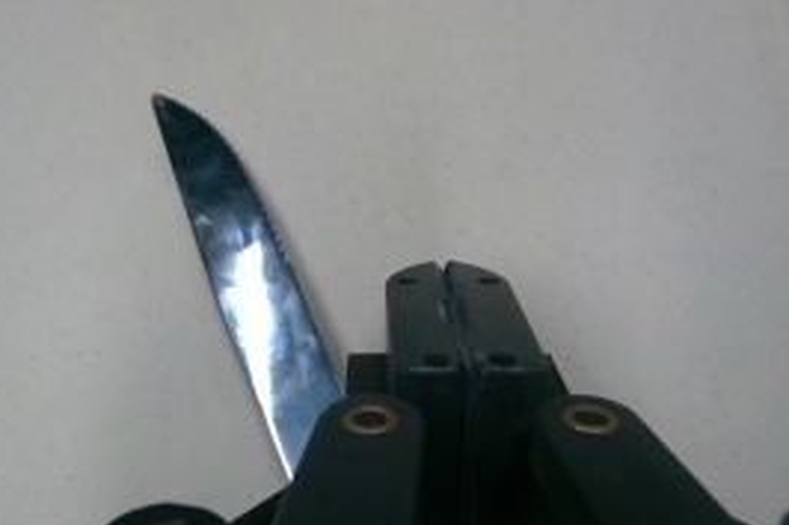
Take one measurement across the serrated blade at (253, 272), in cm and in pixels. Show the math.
Real size ≈ 1.5 cm
Edge pixels: (210, 290), (285, 259)
Size in the image = sqrt((285 - 210)^2 + (290 - 259)^2) = 81 px
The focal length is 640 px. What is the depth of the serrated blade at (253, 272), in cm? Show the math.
Distance = focal length * real size / size in the image = 640 * 1.5 / 81 = 11.9 cm
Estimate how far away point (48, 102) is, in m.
0.141
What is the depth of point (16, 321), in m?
0.124
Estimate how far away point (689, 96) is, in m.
0.120
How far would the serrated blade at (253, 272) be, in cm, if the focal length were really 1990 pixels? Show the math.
Distance = focal length * real size / size in the image = 1990 * 1.5 / 81 = 36.9 cm
